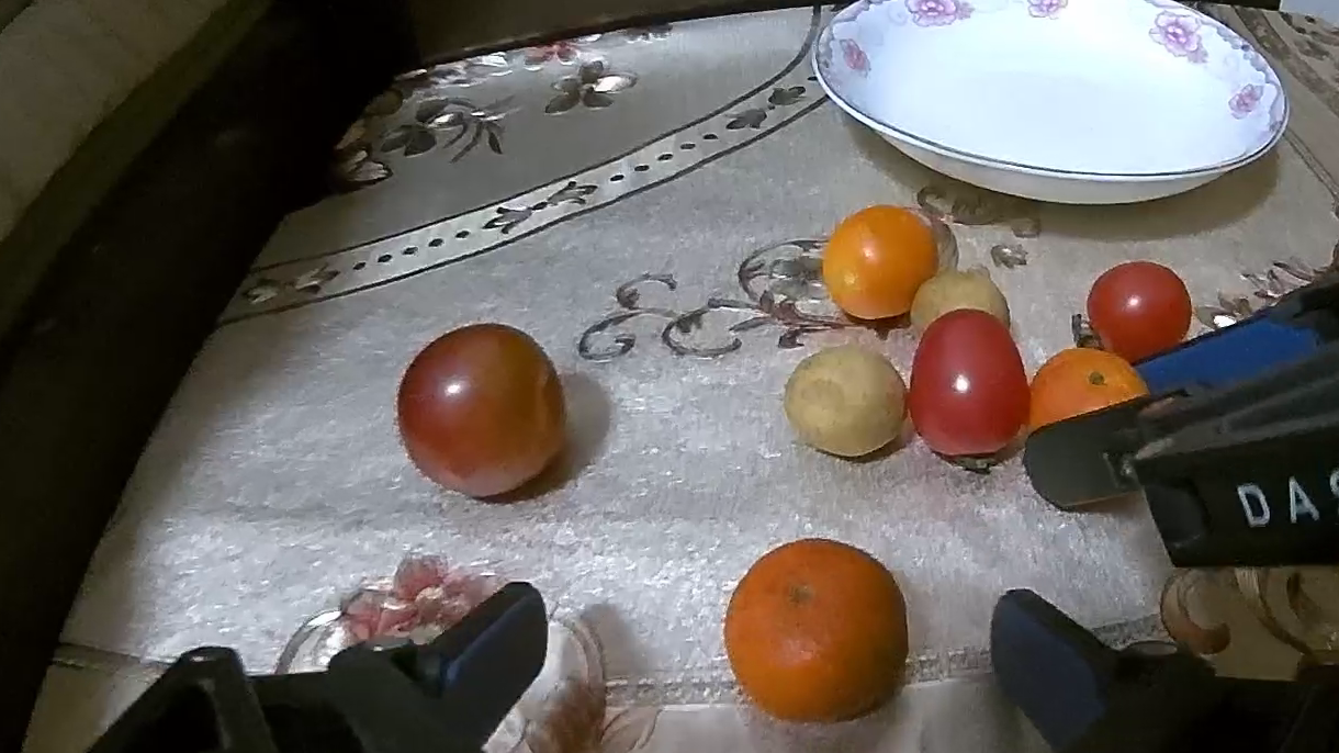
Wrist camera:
* **distant one of the dark red tomato @ 970,386, the white floral plate:** white floral plate
* **the dark red tomato @ 970,386 span across (metres):** 0.027
